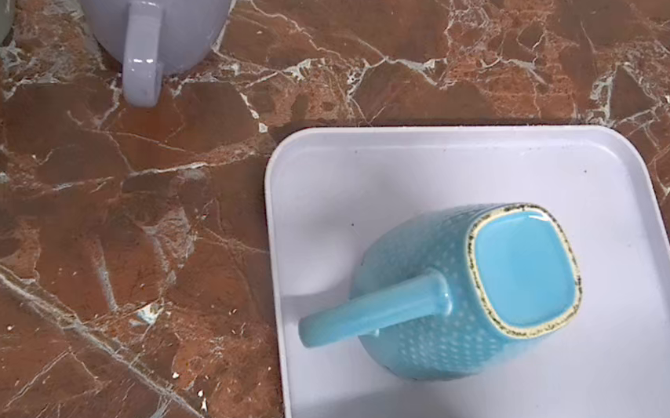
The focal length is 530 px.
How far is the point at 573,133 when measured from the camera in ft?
1.225

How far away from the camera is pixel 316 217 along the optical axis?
1.018 ft

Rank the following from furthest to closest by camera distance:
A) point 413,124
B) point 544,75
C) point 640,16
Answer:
point 640,16 → point 544,75 → point 413,124

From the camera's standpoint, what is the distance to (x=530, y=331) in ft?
0.698

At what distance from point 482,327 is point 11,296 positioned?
0.736 ft

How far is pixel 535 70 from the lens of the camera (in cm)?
39.5

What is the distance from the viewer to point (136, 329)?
0.882 ft

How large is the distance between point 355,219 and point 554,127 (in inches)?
6.07

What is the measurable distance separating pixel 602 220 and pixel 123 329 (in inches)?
12.29

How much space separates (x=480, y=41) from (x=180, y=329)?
0.278 meters

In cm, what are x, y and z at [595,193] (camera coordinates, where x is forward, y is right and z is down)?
(37.4, 17.9, -1.0)

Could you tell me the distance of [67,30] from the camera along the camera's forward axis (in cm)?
30.3

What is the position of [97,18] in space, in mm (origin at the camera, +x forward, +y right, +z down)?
(262, -121, -91)

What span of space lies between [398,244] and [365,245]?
5.4 cm

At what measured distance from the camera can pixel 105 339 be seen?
0.263 metres

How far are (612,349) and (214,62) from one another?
30.1 centimetres

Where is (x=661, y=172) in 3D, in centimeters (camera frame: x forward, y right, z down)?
(40.2, 23.9, -2.5)

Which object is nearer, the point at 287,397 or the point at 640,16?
the point at 287,397

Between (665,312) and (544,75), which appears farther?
(544,75)

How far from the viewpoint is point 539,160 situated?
369 millimetres

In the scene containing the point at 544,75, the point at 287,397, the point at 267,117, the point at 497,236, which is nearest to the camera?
the point at 497,236

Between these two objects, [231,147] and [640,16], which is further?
[640,16]

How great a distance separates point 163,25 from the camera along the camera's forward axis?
0.837ft
